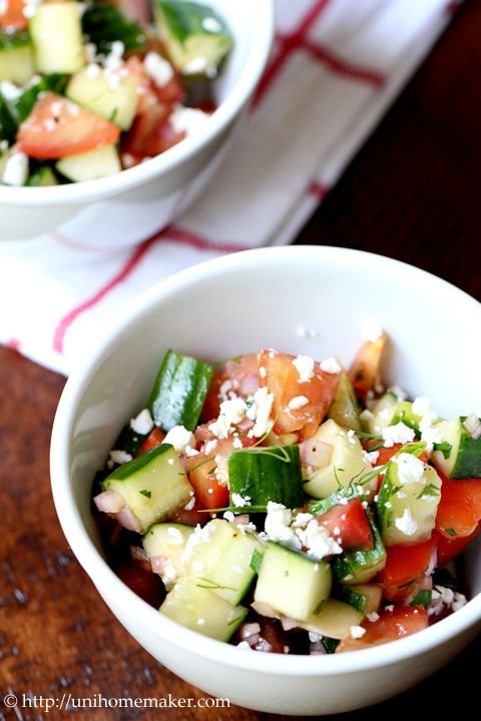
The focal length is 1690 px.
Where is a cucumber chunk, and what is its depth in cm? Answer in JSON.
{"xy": [408, 501], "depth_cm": 41.1}
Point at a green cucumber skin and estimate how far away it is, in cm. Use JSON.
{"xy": [179, 392], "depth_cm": 45.1}
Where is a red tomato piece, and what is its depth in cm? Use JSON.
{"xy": [63, 129], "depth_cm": 51.4}
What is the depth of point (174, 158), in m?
0.490
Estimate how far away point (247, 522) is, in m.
0.419
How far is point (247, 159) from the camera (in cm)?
56.0
